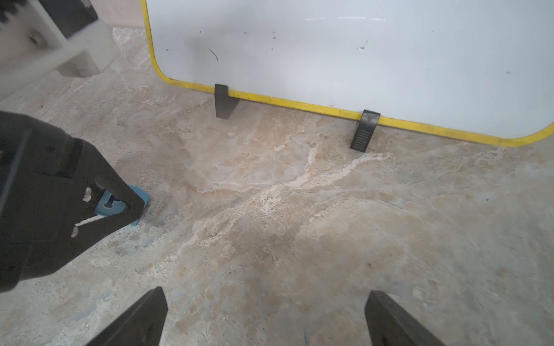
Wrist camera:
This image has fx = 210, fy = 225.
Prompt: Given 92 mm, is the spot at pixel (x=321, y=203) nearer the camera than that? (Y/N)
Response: N

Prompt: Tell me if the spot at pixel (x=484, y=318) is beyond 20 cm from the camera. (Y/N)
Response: N

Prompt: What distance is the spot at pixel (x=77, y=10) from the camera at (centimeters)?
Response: around 11.6 cm

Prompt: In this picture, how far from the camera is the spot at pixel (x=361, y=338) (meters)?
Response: around 0.130 m

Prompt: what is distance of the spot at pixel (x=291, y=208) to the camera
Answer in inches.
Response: around 6.9 in

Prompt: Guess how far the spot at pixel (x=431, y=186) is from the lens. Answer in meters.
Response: around 0.177 m

